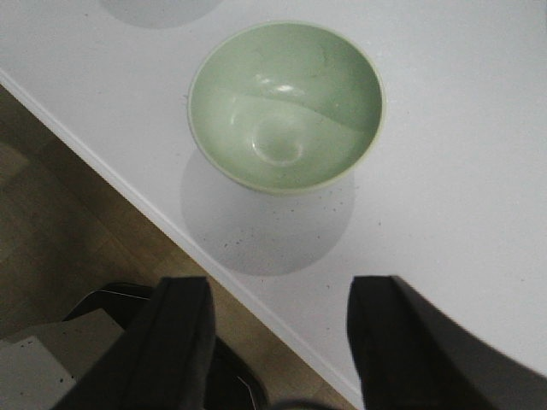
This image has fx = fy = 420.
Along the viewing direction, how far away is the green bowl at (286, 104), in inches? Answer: 13.4 inches or so.
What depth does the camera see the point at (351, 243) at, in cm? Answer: 31.7 centimeters from the camera.
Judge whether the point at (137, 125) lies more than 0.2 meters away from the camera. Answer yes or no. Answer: yes
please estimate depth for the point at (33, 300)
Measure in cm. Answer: Depth: 117.4 centimeters.
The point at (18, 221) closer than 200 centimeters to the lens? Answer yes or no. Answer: yes
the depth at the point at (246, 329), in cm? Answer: Somewhere near 112.5 centimeters.
